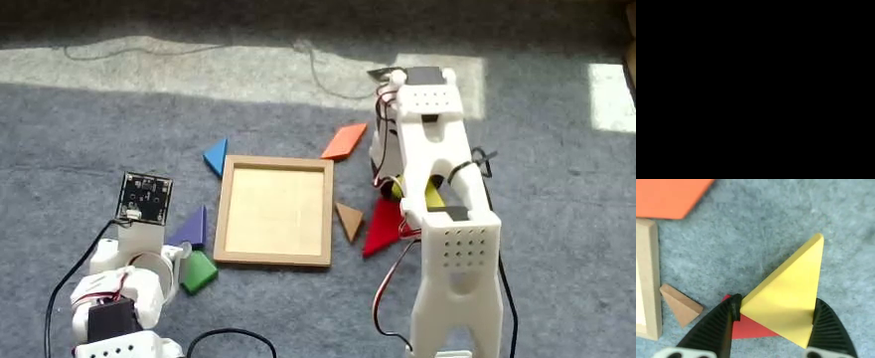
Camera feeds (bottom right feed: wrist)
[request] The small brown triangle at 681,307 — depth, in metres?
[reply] 0.132 m.
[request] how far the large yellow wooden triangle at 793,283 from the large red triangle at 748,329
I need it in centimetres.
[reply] 6.7 cm.
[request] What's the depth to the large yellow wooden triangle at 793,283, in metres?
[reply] 0.100 m.
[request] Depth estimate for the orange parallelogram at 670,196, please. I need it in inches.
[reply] 3.3 in.
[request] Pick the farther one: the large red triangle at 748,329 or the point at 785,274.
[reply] The large red triangle at 748,329.
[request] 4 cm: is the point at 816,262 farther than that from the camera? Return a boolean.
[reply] True
